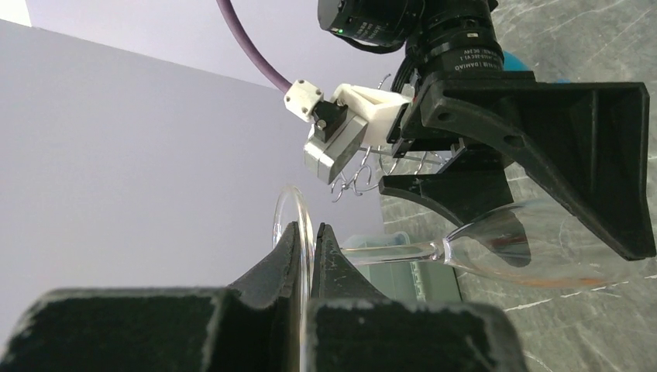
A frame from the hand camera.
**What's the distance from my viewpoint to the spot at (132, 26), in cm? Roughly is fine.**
That's 76 cm.

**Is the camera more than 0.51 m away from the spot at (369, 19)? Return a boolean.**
False

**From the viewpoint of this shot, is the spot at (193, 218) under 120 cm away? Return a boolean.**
True

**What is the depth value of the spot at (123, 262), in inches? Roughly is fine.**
About 24 in.

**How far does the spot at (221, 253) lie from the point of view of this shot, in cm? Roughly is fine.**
Roughly 68 cm from the viewpoint.

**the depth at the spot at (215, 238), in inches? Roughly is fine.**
The spot at (215, 238) sits about 27 in away.

